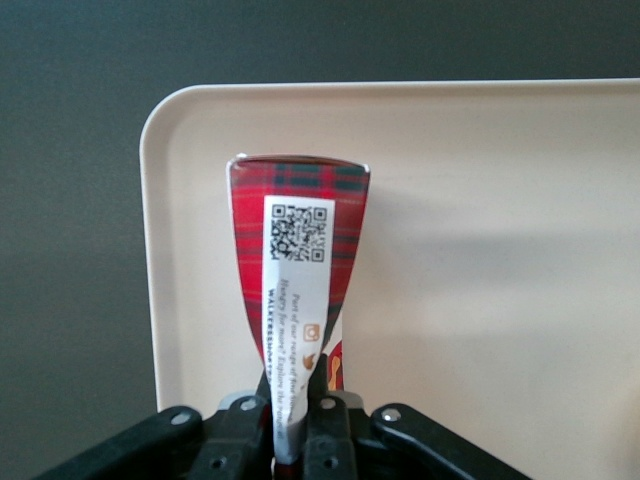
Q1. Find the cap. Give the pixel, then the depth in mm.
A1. not visible

Q2. Does the tray seen at (499, 141) fall at a range of less than 160 mm from the camera?
A2. no

Q3. At what distance from the camera does pixel (274, 388) appear? A rough figure will do.
A3. 111 mm

